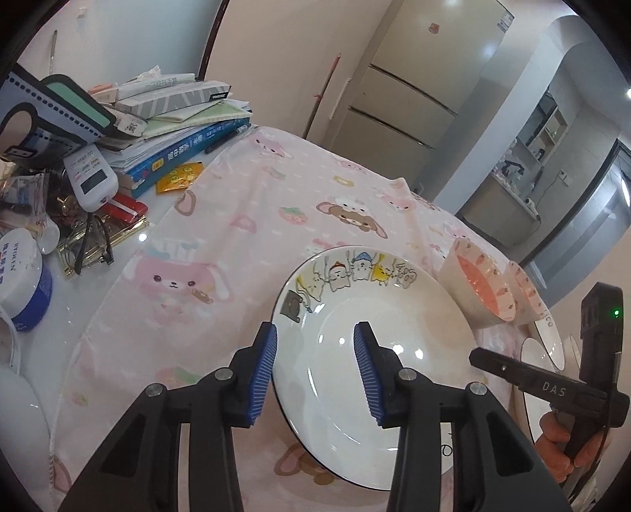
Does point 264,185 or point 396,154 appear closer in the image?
point 264,185

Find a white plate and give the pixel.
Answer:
(375,335)

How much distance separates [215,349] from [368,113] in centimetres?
117.7

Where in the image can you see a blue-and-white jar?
(21, 276)

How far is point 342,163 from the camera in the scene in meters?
0.401

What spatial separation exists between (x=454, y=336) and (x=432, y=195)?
1.471 metres

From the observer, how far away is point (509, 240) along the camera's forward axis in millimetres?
1616

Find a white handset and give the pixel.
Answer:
(92,177)

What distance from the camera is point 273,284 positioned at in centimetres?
19.1

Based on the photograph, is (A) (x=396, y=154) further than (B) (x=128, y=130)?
Yes

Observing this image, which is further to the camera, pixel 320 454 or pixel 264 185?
pixel 264 185

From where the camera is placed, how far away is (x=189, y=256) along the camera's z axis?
6.89 inches

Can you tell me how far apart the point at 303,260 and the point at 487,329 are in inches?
10.74

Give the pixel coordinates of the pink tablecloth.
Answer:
(245,221)

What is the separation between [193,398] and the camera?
0.063 m

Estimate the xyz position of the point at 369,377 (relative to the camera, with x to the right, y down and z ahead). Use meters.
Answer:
(0.021, 0.042, 0.084)

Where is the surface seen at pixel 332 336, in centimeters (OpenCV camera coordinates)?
(1.3, 5.3, 17.8)

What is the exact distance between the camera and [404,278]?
230mm

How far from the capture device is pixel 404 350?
0.641 feet

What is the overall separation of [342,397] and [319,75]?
157.2 cm

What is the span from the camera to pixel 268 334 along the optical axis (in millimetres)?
104

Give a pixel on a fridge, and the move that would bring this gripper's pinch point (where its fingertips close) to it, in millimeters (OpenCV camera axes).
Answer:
[414, 87], offset (464, -869, 699)
